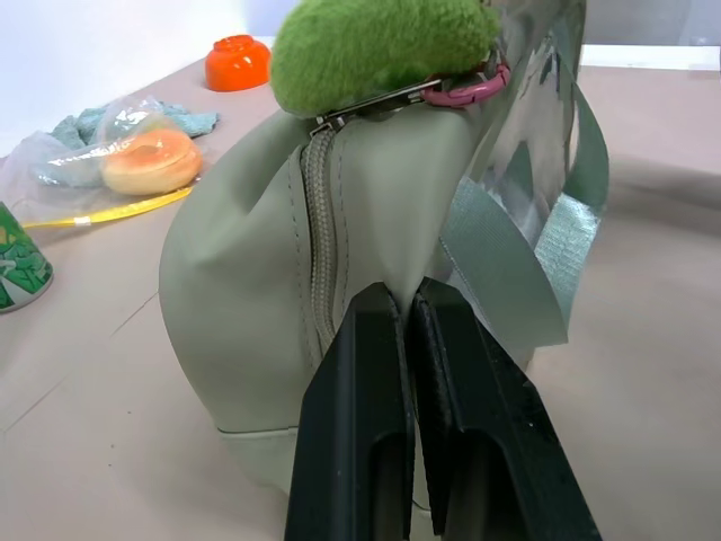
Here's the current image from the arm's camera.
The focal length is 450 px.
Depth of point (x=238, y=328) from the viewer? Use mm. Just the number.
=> 119
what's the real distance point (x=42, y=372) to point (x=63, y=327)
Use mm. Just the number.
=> 37
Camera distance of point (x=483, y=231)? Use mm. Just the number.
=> 118
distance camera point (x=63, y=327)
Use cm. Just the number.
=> 29.9
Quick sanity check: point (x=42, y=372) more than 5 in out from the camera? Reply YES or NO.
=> YES
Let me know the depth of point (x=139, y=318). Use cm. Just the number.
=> 29.7
